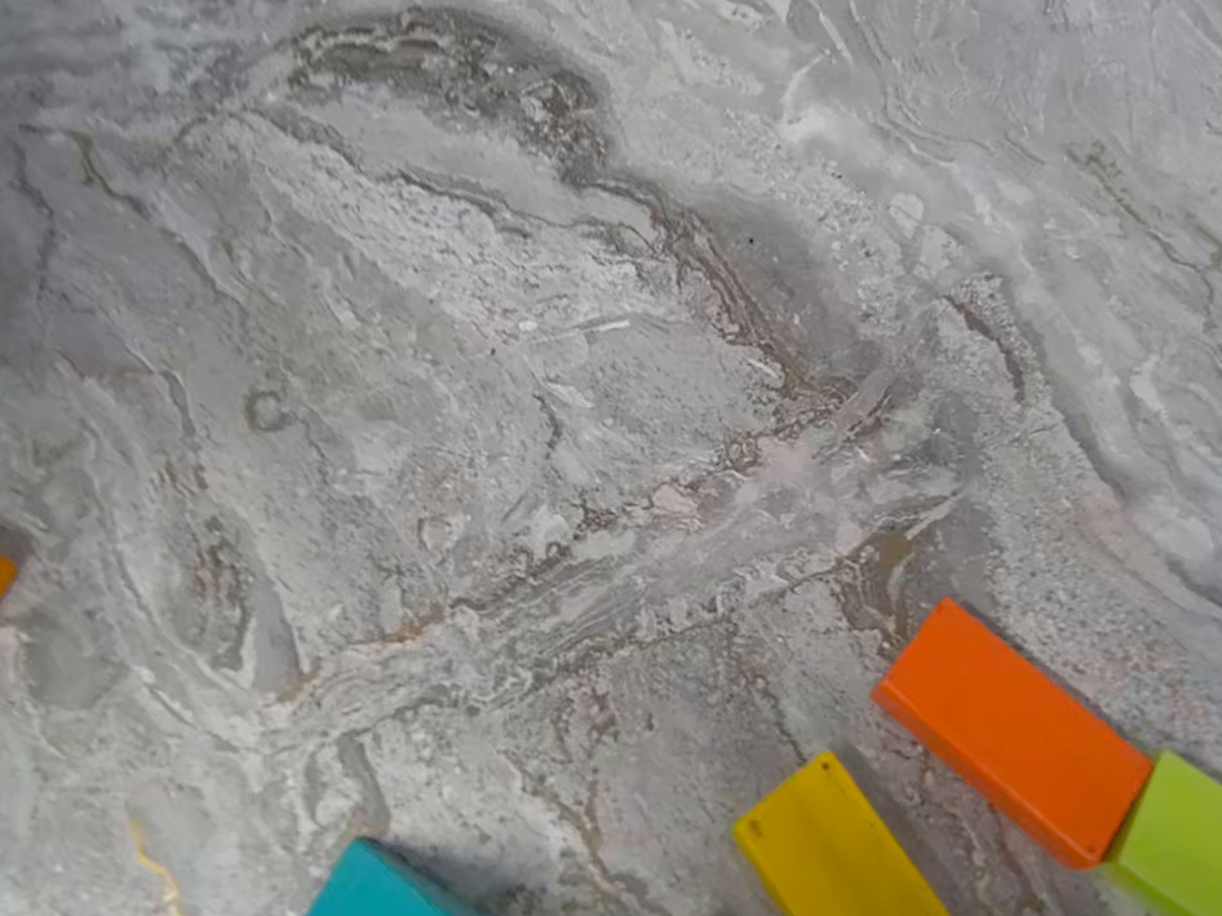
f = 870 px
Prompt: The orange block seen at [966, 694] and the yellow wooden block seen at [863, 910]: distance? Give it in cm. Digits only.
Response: 5.4

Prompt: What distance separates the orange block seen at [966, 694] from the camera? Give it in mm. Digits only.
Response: 212

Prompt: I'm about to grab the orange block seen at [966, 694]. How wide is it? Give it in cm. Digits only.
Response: 3.2

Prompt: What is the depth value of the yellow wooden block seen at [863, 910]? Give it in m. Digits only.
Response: 0.193

